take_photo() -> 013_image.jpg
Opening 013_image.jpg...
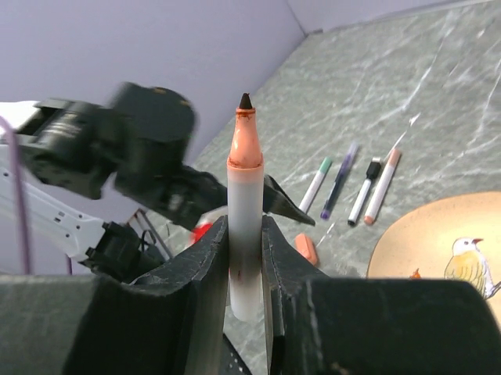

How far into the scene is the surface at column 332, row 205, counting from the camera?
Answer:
approx. 451 millimeters
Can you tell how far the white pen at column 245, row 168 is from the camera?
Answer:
approx. 113 millimeters
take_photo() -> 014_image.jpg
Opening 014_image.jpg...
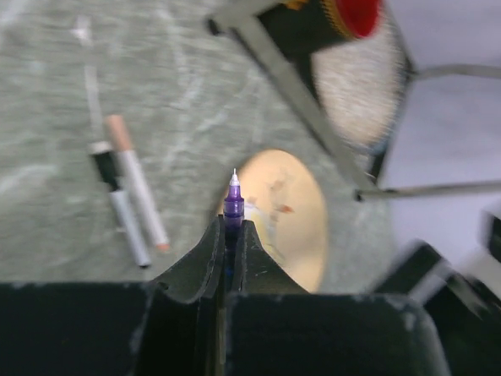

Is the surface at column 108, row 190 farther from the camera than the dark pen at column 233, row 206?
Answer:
yes
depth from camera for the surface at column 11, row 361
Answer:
approx. 29 millimeters
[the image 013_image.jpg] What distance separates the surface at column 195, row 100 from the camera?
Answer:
approx. 823 millimeters
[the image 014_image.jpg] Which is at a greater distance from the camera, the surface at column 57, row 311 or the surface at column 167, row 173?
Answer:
the surface at column 167, row 173
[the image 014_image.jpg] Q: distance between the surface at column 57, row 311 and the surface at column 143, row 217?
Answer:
approx. 265 millimeters
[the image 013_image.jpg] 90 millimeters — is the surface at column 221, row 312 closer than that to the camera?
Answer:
no
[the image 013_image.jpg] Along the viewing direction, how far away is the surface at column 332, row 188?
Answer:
approx. 461 millimeters
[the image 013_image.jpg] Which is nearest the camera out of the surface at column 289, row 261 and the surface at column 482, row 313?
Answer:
the surface at column 482, row 313
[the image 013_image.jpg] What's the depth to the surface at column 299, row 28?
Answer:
approx. 936 millimeters
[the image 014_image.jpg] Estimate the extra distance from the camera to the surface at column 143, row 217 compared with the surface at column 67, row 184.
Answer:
approx. 40 millimeters
